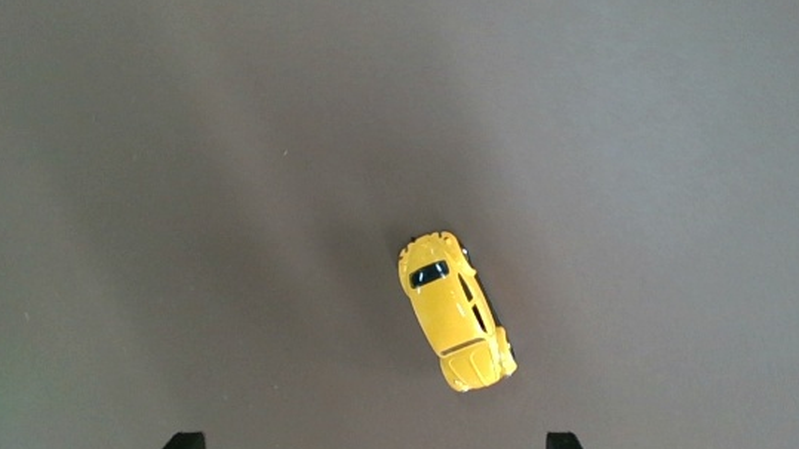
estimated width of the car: 4.6 cm
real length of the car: 10.6 cm
